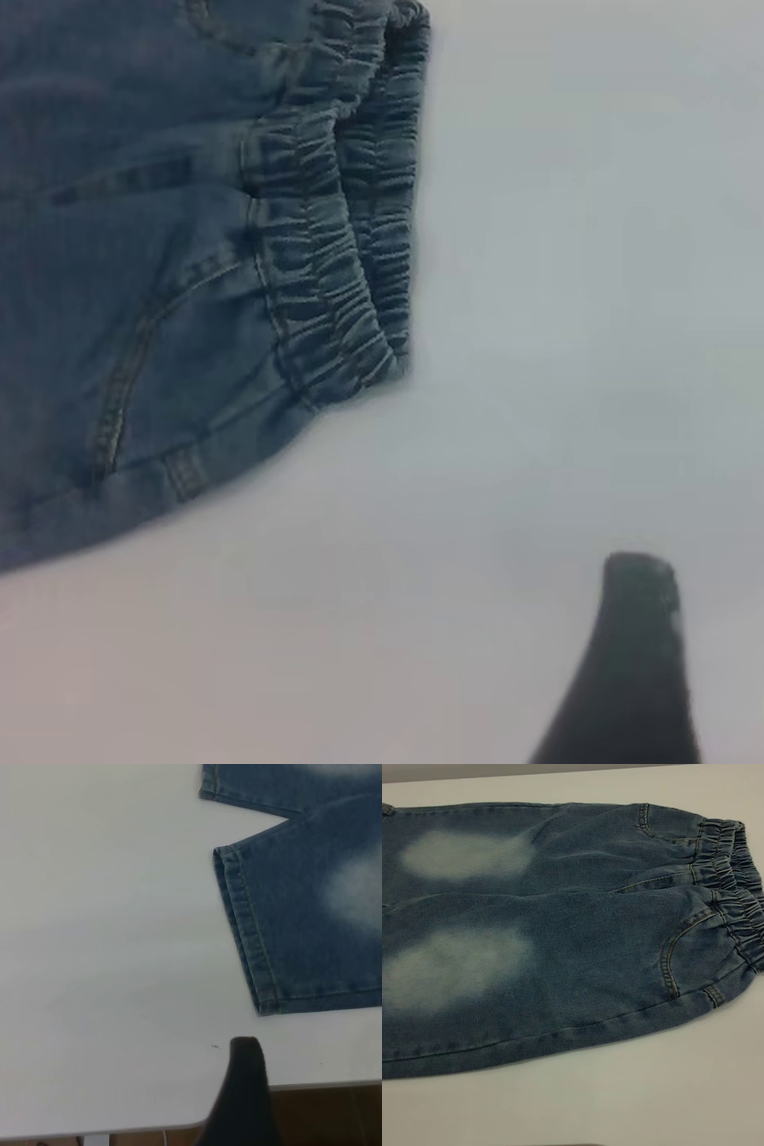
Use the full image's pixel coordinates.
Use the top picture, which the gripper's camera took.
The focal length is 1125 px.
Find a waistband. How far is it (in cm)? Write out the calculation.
Position in the image: (336, 206)
Endpoints: (248, 192), (411, 203)
Span in pixels = √((411 − 248)² + (203 − 192)²) = 163 px
Real span ≈ 7.1 cm
Depth = focal length × real span / span in pixels = 1125 × 7.1 / 163 = 49.0 cm
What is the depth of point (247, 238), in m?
0.484
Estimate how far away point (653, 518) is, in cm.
43.2
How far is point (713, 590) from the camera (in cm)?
41.6
